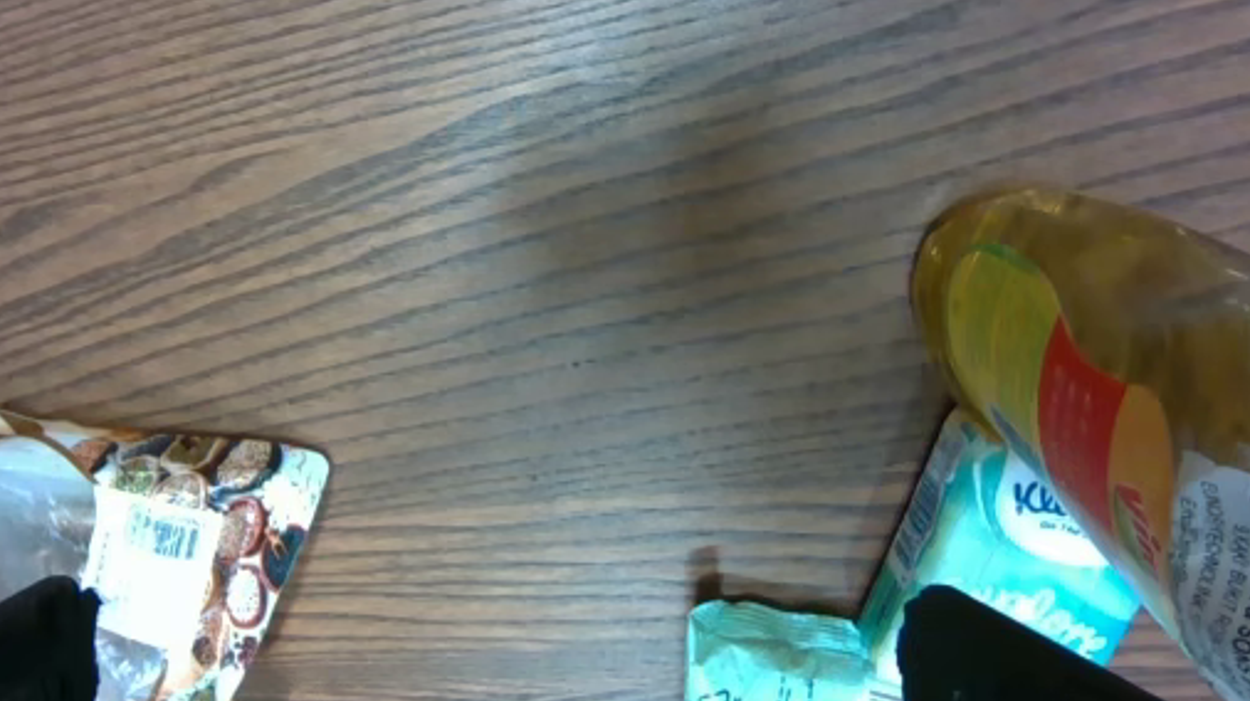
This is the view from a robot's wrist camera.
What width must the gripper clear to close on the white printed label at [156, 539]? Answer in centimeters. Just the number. 3.9
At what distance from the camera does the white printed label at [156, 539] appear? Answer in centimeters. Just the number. 25.0
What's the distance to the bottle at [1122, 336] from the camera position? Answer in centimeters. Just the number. 11.6
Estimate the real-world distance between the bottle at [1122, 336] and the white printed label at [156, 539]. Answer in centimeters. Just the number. 25.0
